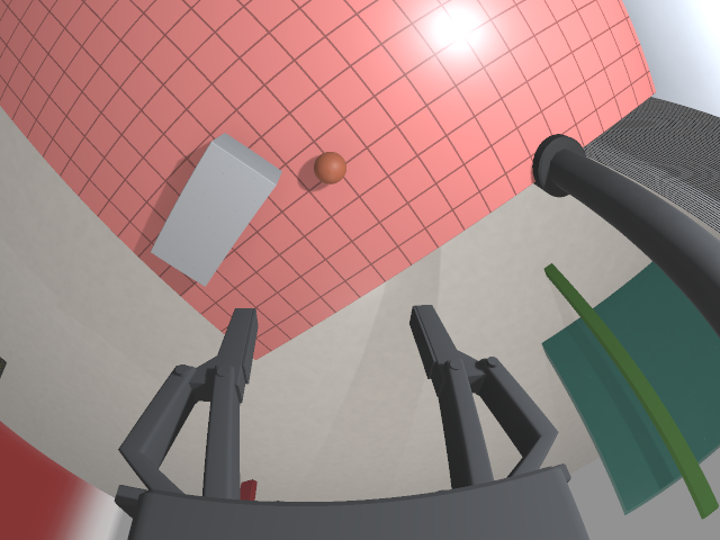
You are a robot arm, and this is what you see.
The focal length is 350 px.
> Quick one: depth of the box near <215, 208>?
around 0.38m
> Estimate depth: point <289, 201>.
around 0.45m
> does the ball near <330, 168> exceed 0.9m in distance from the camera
no
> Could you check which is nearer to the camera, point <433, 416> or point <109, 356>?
point <109, 356>
